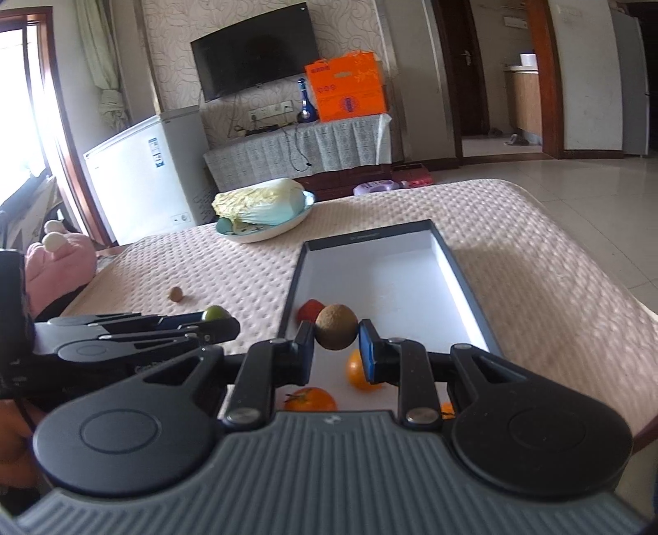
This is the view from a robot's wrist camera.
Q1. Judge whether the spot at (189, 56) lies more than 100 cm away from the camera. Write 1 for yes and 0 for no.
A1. 1

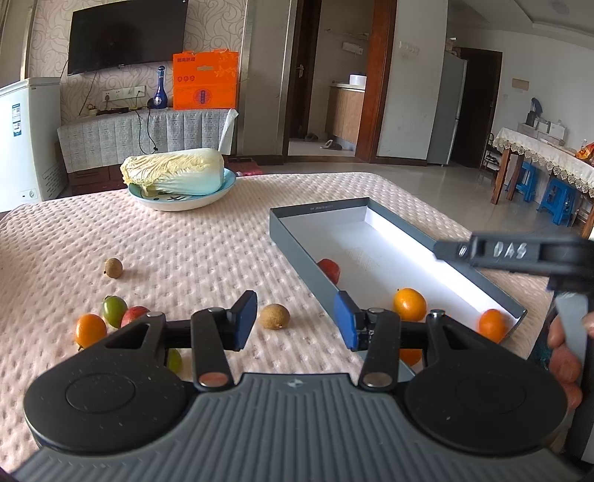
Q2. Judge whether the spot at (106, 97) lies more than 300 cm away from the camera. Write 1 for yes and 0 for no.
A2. 0

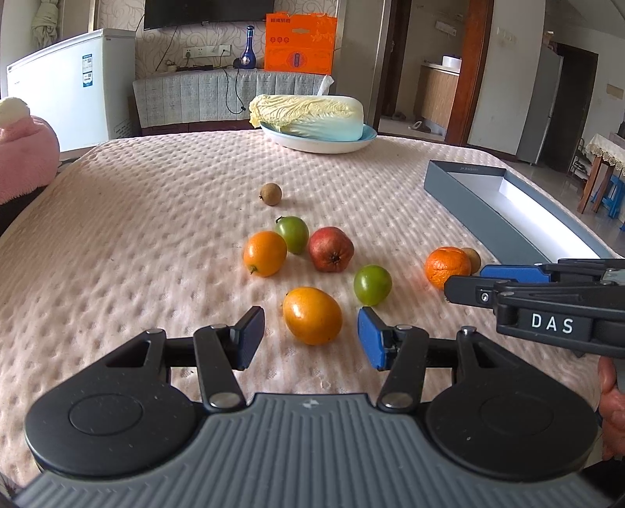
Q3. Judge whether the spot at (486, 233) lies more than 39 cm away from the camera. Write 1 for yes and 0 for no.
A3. 0

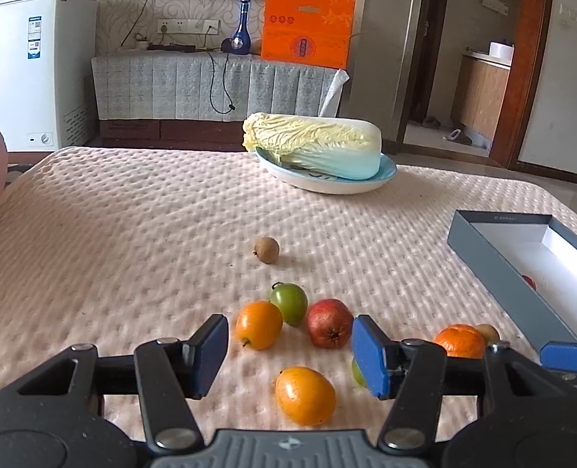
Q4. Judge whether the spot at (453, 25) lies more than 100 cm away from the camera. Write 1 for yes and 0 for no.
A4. 1

